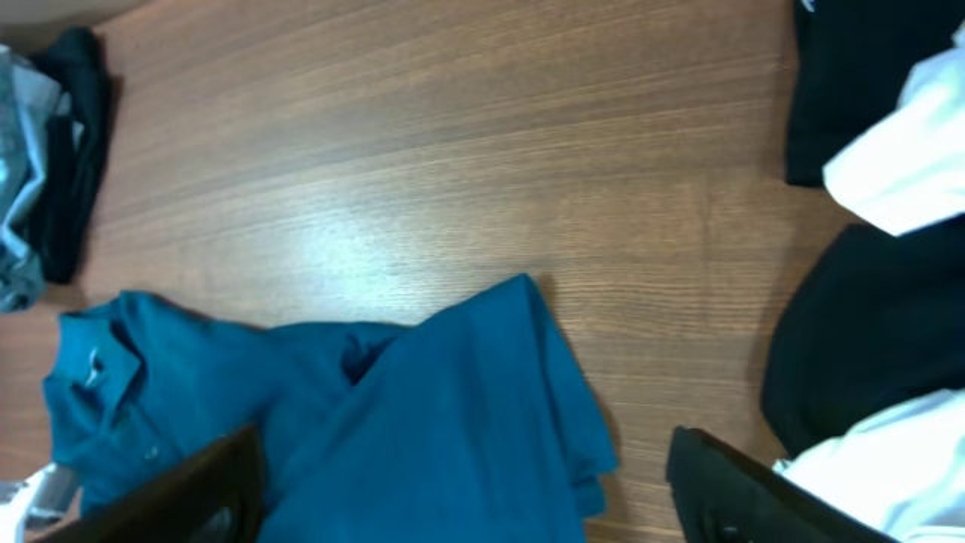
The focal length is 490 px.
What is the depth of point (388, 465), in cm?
33.9
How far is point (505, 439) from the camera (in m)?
0.33
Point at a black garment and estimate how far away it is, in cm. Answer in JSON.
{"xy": [866, 38], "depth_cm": 25.9}
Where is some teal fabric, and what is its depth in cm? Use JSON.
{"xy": [430, 424], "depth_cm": 33.1}
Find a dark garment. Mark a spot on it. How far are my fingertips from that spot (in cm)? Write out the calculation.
Where the fingertips would meet: pixel (476, 450), depth ≈ 9.5 cm
Dark garment: pixel (869, 334), depth ≈ 24.0 cm
Forward = object depth - fingertip depth = 24.0 - 9.5 = 14.5 cm
Right of the fingertips ≈ 19.4 cm
Down from the fingertips ≈ -0.3 cm
Total distance = √(forward² + right² + down²) = √(14.5² + 19.4² + (-0.3)²) = 24.2 cm
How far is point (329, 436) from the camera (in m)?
0.37
